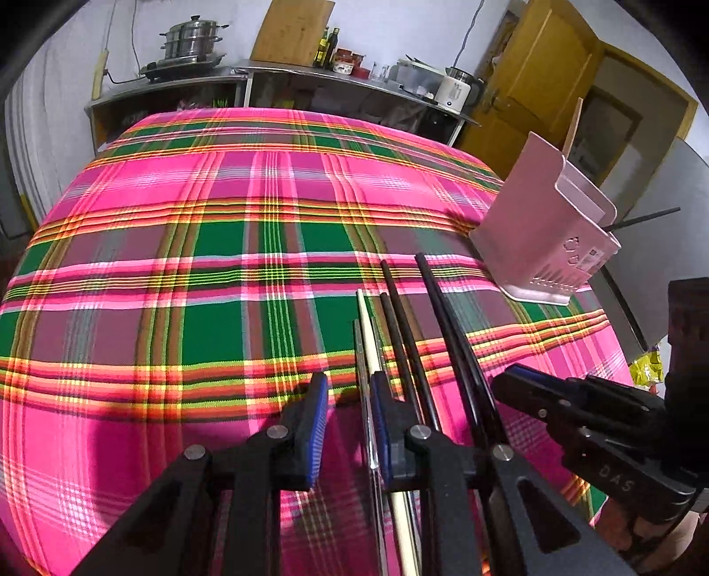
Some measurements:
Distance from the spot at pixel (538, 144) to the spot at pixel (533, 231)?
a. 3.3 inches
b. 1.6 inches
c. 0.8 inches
a
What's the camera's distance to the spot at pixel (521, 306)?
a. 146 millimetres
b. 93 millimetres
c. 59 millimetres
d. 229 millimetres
d
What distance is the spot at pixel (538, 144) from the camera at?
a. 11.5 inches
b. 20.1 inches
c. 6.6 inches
c
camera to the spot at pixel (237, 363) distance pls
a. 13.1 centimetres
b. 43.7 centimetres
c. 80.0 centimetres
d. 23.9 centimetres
a
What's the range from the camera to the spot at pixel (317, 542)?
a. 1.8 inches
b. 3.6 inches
b
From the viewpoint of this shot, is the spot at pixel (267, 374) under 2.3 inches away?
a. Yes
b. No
b
